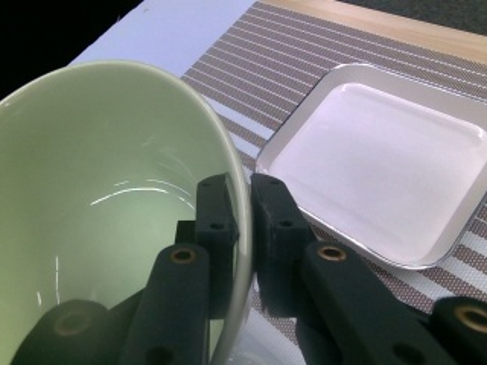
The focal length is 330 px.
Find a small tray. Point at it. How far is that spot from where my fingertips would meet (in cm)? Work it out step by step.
Where the fingertips would meet: pixel (235, 206), depth: about 11.2 cm
Small tray: pixel (388, 152), depth: about 27.0 cm
Forward = object depth - fingertip depth = 27.0 - 11.2 = 15.8 cm
Right of the fingertips: about 13.9 cm
Down from the fingertips: about -3.3 cm
Total distance = sqrt(forward^2 + right^2 + down^2) = sqrt(15.8^2 + 13.9^2 + (-3.3)^2) = 21.3 cm
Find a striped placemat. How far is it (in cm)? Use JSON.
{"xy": [270, 58], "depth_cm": 35.8}
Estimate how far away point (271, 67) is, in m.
0.35
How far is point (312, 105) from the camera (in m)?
0.31
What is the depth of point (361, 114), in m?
0.29
